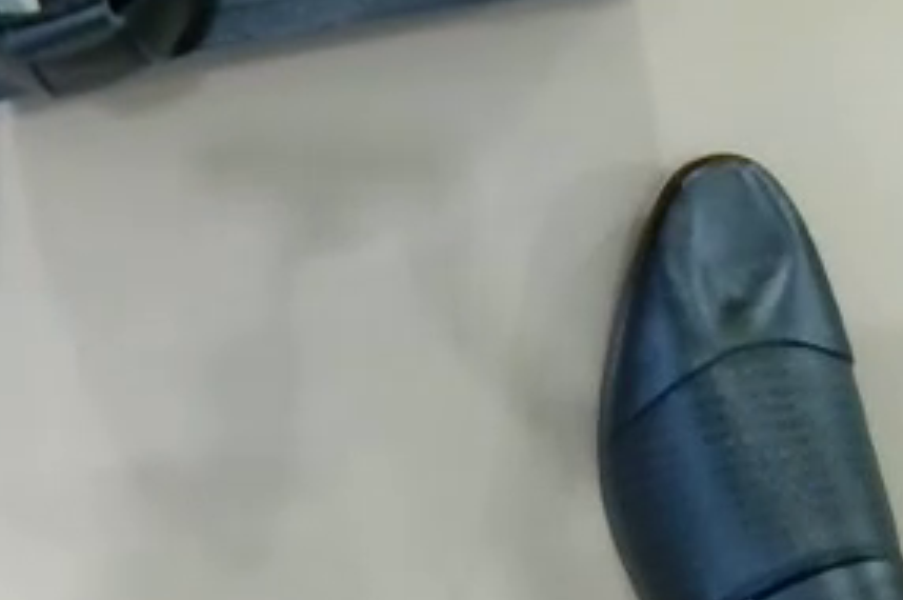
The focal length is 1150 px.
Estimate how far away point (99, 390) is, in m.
0.382
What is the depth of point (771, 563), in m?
0.354
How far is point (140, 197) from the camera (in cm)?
37.3
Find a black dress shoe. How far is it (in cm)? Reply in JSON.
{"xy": [749, 516], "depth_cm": 35.9}
